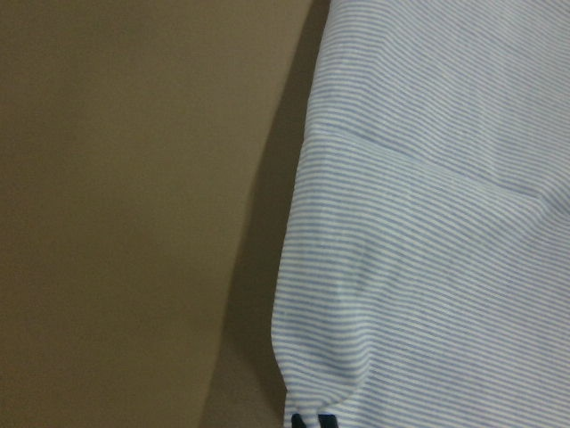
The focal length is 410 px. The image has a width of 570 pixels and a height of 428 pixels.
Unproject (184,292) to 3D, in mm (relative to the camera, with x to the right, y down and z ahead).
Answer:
(-43, 33, 178)

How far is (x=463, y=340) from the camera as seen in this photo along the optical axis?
192 mm

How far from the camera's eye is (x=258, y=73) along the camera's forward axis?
0.635ft

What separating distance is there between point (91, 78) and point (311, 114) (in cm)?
9.7

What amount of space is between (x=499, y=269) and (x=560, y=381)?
62 mm

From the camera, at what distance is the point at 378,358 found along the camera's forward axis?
0.593ft

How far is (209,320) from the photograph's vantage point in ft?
0.586

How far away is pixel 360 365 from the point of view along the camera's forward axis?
17.0 cm

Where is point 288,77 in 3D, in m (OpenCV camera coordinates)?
(0.001, -0.066, 0.196)

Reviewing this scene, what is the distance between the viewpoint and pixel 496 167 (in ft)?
0.667

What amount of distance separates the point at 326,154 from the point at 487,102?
96mm

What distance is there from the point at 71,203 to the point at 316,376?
0.124 meters

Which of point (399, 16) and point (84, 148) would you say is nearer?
point (84, 148)

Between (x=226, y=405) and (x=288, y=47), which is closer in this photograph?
(x=226, y=405)

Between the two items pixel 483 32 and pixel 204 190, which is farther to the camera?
pixel 483 32

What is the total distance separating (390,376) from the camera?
18.0cm

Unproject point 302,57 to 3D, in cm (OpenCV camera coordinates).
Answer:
(0.8, -7.6, 19.9)

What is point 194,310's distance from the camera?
17.8 centimetres

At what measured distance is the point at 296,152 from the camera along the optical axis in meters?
0.193

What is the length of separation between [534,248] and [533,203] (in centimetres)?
2.3

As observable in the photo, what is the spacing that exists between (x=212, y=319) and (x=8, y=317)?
0.264ft
